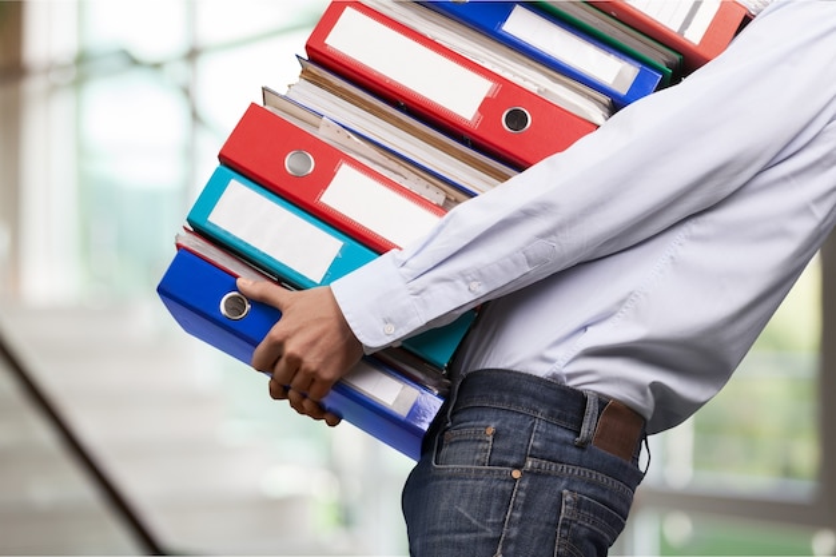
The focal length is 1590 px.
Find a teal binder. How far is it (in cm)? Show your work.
Location: (295, 249)
Edge pixels: (202, 190), (458, 342)
Apparent size = √((458 − 202)² + (342 − 190)²) = 298 px
True size ≈ 30.6 cm
Distance = focal length × true size ÷ apparent size = 1590 × 30.6 ÷ 298 = 163.3 cm
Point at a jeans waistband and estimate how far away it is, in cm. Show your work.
Location: (557, 408)
Edge pixels: (462, 380), (644, 434)
Apparent size = √((644 − 462)² + (434 − 380)²) = 190 px
True size ≈ 18.6 cm
Distance = focal length × true size ÷ apparent size = 1590 × 18.6 ÷ 190 = 155.7 cm
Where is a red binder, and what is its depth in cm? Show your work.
Location: (327, 180)
Edge pixels: (231, 132), (426, 231)
Apparent size = √((426 − 231)² + (231 − 132)²) = 219 px
True size ≈ 22.6 cm
Distance = focal length × true size ÷ apparent size = 1590 × 22.6 ÷ 219 = 164.1 cm
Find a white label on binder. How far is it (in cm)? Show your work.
Location: (409, 63)
Edge pixels: (334, 24), (481, 102)
Apparent size = √((481 − 334)² + (102 − 24)²) = 166 px
True size ≈ 17.3 cm
Distance = focal length × true size ÷ apparent size = 1590 × 17.3 ÷ 166 = 165.7 cm
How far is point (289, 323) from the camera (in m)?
1.576
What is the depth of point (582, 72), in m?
1.647
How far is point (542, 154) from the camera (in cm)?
162.5
